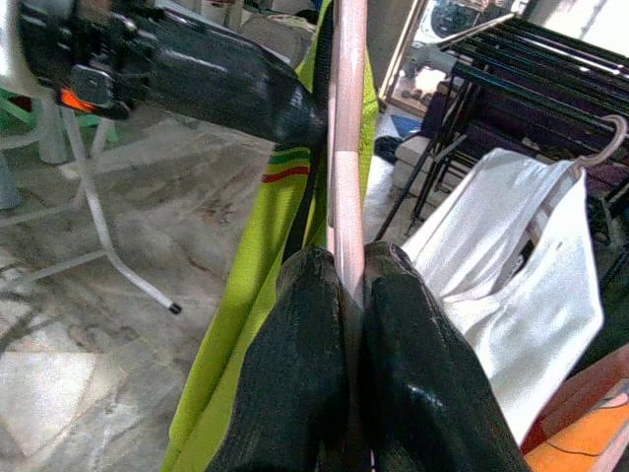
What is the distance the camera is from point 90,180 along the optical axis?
3.193 ft

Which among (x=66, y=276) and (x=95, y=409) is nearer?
(x=95, y=409)

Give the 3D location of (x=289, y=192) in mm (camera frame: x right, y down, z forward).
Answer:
(-10, -17, 157)

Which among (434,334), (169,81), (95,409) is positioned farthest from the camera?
(95,409)

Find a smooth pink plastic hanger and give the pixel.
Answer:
(346, 146)

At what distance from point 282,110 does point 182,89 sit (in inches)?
1.49

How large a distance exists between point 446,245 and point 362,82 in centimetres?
67.3

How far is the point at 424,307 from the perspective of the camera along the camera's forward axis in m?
0.066

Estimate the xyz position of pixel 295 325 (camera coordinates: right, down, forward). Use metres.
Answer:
(-0.003, 0.014, 0.063)

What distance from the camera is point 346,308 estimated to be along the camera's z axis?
7.4cm

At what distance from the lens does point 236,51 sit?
0.144 meters

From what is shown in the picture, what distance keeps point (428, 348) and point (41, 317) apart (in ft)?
3.796

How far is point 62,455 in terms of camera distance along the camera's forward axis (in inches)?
30.78

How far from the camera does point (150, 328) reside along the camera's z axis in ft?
3.371

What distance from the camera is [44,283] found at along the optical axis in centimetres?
104.7

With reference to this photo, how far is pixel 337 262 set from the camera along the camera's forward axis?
0.077 meters

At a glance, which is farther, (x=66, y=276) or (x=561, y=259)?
(x=66, y=276)

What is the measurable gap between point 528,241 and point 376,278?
0.593 meters
